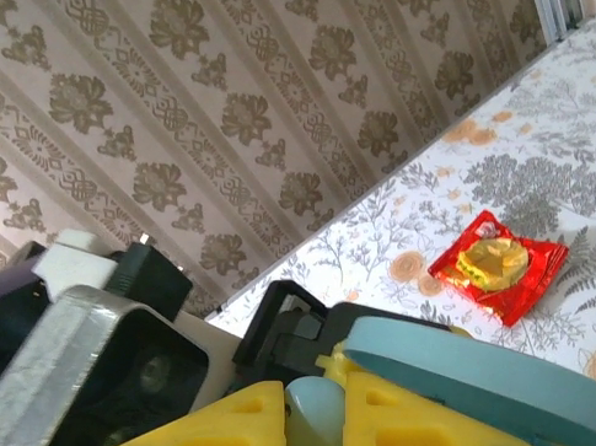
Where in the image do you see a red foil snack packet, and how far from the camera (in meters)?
(498, 264), 0.431 meters

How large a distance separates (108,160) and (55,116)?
0.246ft

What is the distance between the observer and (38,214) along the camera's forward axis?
58.2cm

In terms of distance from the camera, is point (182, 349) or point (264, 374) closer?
point (182, 349)

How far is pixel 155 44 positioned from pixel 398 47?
31.8 centimetres

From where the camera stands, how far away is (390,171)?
728mm

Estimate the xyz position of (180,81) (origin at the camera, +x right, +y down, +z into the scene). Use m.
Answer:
(-0.140, -0.168, 0.572)

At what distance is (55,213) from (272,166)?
278 mm

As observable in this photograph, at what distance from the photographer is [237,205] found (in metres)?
0.668

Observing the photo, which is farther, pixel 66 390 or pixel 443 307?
pixel 443 307

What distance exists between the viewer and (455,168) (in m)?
0.576

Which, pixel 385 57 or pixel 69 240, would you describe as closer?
pixel 69 240

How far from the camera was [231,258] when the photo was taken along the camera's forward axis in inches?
27.56

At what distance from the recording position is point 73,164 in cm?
57.1

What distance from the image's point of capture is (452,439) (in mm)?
67

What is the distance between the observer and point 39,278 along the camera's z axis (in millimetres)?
147

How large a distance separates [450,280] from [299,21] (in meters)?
0.362

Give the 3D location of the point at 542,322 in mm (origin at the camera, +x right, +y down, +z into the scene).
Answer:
(200, 82, 388)
